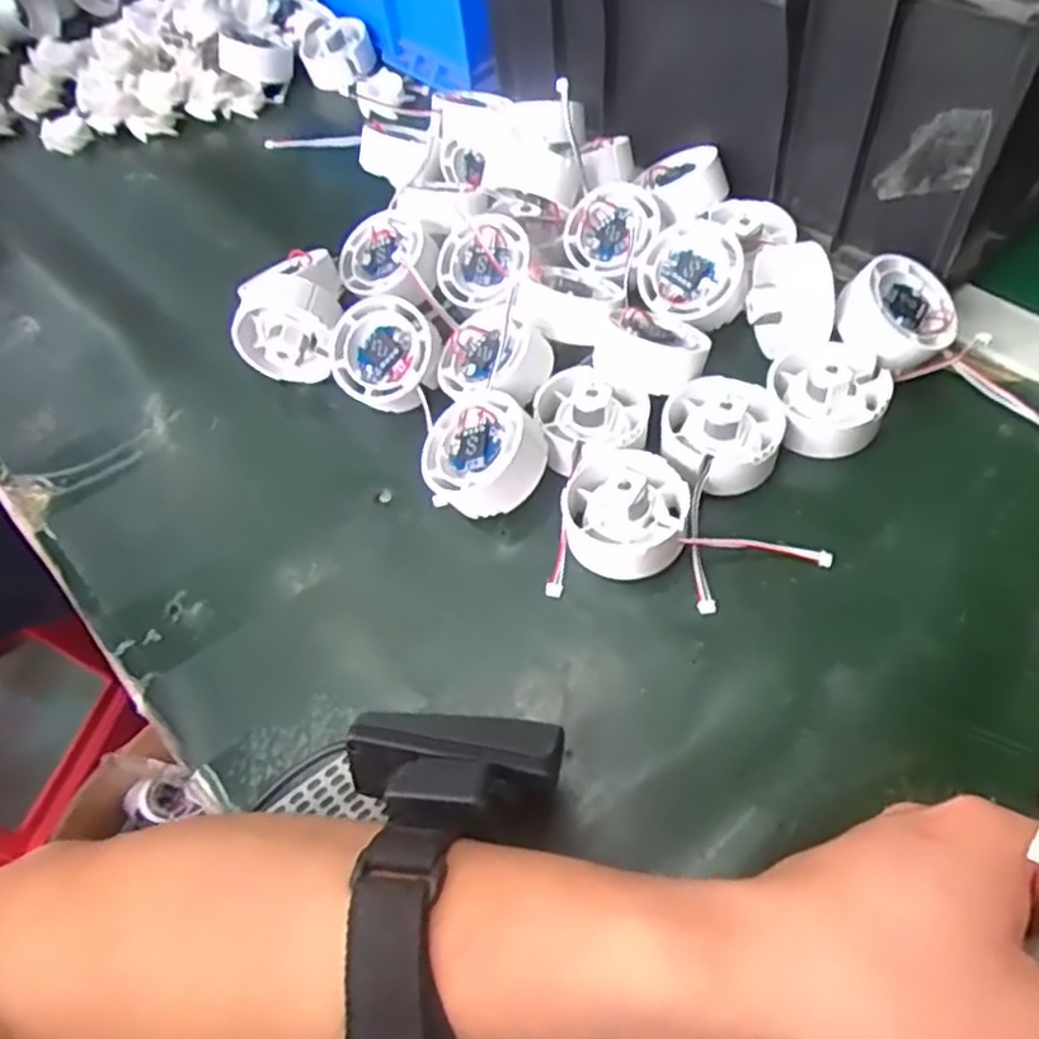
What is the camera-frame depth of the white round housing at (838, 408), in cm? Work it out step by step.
Edge pixels: (767, 387), (894, 387)
Real size parallel to the image plane ~ 6.1 cm
Size in the image = 894 - 767 = 127 px
Focal length ~ 800 px
Distance from the camera = focal length * real size / size in the image = 800 * 6.1 / 127 = 38.4 cm
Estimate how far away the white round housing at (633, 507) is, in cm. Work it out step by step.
Edge pixels: (625, 449), (625, 582)
Real size parallel to the image plane ~ 5.9 cm
Size in the image = 582 - 449 = 133 px
Distance from the camera = focal length * real size / size in the image = 800 * 5.9 / 133 = 35.5 cm
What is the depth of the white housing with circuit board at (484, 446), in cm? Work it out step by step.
Edge pixels: (484, 389), (484, 519)
Real size parallel to the image plane ~ 6.0 cm
Size in the image = 519 - 389 = 130 px
Distance from the camera = focal length * real size / size in the image = 800 * 6.0 / 130 = 36.9 cm
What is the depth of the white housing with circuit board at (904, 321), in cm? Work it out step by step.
Edge pixels: (859, 271), (940, 354)
Real size parallel to the image plane ~ 5.8 cm
Size in the image = sqrt((940 - 859)**2 + (354 - 271)**2) = 116 px
Distance from the camera = focal length * real size / size in the image = 800 * 5.8 / 116 = 40.0 cm
